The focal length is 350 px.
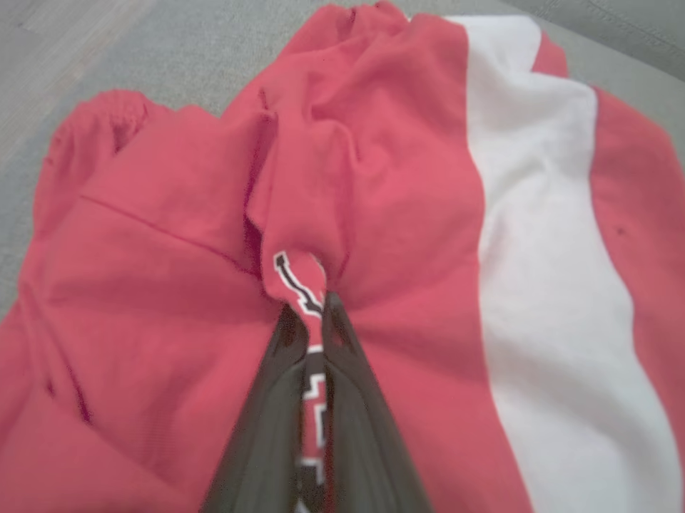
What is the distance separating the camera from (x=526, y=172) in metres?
0.11

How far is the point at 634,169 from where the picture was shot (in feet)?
0.35

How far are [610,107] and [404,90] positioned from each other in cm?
6.1

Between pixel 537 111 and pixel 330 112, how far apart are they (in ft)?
0.20

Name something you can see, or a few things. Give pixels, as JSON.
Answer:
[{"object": "red fabric garment", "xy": [420, 200]}]

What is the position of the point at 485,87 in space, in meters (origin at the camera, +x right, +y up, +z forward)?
(0.043, 0.051, 0.109)

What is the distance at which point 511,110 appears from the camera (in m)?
0.11

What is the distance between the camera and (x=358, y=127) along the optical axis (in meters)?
0.11

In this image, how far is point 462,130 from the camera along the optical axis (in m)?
0.11

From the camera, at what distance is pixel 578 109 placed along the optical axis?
0.11m

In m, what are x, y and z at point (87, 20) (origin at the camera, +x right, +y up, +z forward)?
(-0.486, 0.456, 0.625)

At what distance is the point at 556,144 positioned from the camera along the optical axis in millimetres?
110

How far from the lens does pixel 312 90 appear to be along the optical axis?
110mm
